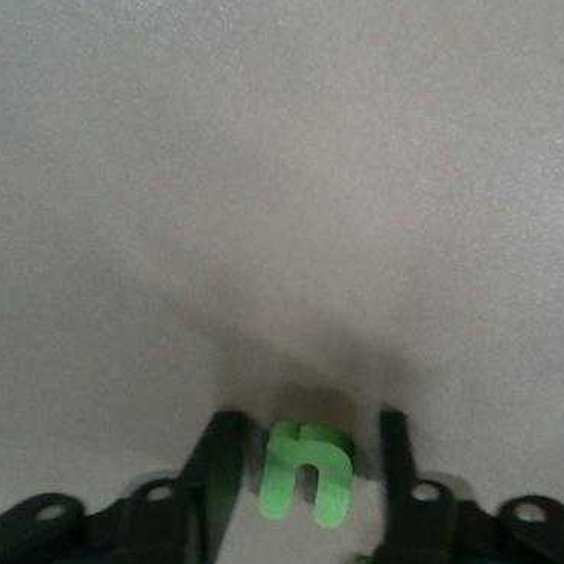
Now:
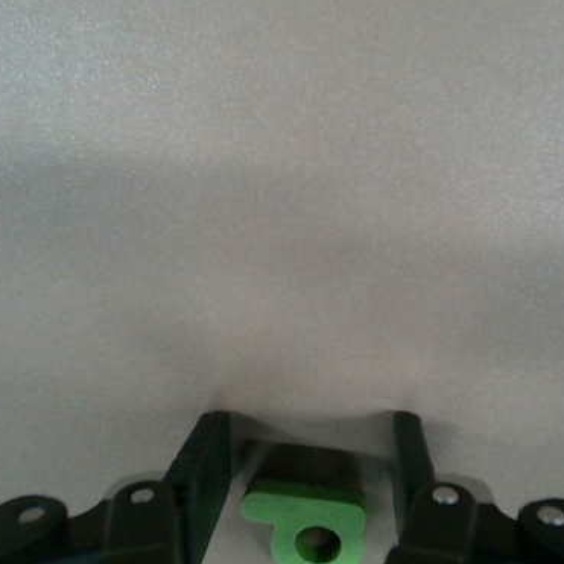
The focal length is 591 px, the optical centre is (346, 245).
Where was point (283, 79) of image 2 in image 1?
out of view
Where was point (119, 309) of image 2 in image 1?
[316, 367]
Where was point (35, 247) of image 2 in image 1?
[263, 280]
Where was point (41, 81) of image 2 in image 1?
[342, 130]
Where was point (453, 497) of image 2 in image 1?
on the gripper
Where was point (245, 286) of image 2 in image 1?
[442, 394]
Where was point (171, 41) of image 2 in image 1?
[483, 148]
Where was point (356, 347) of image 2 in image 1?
[513, 483]
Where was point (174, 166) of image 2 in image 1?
[430, 263]
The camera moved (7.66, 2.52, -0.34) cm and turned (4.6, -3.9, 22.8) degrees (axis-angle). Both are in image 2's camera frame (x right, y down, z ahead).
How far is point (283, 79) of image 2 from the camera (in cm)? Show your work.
Same point in image 1: out of view, so can't triangulate
Estimated depth ≈ 14.6 cm
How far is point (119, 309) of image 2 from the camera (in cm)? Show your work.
Same point in image 1: (316, 367)
Lens distortion: small
Without the rotation = (316, 367) rotated by (-4.6, 3.9, -22.8) degrees = (415, 411)
Shift in x = 415 - 119 = 296 px
Pixels from centre = 415 - 346 = 69 px
Depth = (focal length * move right - pixels from centre * move ahead) / shift = (591 * 7.66 - 69 * (-0.34)) / 296 = (4527.06 - (-23.46)) / 296 = 4550.52 / 296 = 15.4 cm
